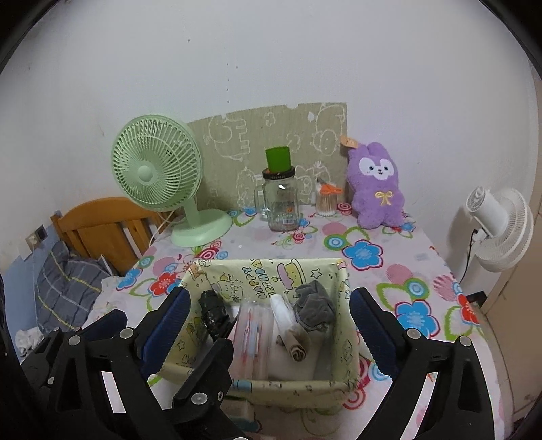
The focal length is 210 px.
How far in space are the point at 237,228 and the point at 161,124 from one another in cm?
31.8

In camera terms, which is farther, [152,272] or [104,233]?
[104,233]

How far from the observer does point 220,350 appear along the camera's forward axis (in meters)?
0.10

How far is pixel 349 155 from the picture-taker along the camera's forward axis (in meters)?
0.48

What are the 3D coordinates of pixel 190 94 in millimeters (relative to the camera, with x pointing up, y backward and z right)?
(378, -453, -215)

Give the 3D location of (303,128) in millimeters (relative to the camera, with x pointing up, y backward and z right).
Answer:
(268, -487, 88)

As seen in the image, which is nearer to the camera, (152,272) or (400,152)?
(152,272)

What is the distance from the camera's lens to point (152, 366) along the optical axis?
0.204ft

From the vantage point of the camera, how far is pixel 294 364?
0.651 feet

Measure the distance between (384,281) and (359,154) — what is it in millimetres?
313

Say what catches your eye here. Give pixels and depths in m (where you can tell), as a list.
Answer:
- crumpled grey cloth [313, 306]: 0.211 m
- white fan [501, 227]
- black crumpled bag [213, 315]: 0.241 m
- cotton-swab jar [326, 203]: 0.505 m
- green fan [156, 172]: 0.343 m
- white roll [282, 313]: 0.227 m

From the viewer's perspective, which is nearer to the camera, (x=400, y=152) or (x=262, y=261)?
(x=262, y=261)

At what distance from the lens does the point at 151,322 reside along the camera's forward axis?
0.08 meters

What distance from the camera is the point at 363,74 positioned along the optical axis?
1.247 feet

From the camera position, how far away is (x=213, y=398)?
0.07 metres

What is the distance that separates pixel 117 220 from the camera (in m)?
0.67

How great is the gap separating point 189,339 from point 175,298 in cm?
16.5

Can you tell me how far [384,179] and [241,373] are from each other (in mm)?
463
